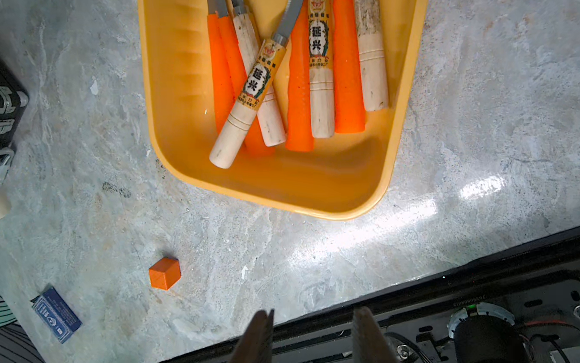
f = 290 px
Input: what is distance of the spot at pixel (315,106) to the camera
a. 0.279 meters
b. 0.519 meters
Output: a. 0.279 meters
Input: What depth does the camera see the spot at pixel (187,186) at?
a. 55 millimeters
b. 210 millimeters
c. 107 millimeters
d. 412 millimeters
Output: d. 412 millimeters
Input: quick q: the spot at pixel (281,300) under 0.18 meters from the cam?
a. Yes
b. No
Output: b. No
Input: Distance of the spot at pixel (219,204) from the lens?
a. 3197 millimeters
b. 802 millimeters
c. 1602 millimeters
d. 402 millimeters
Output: d. 402 millimeters
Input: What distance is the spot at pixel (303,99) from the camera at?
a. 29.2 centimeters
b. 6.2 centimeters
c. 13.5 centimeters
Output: a. 29.2 centimeters
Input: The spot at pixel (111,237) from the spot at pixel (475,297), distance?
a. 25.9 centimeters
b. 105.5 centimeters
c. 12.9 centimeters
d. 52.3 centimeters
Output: d. 52.3 centimeters
